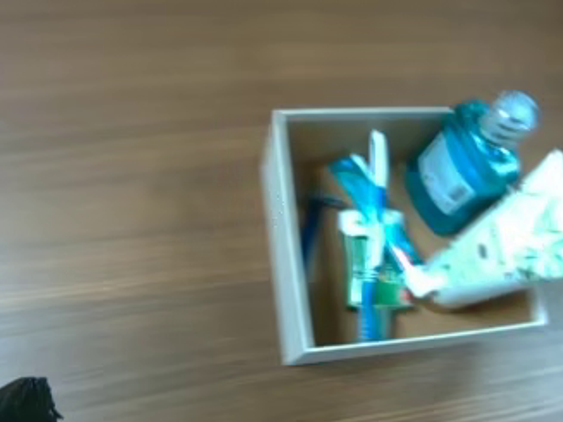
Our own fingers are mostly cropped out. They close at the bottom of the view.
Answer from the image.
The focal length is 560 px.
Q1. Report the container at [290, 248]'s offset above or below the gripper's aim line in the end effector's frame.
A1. It's 13.0 cm down.

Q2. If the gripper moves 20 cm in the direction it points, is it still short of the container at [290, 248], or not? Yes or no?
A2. yes

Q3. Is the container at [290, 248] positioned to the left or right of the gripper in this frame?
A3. It's left for the container at [290, 248].

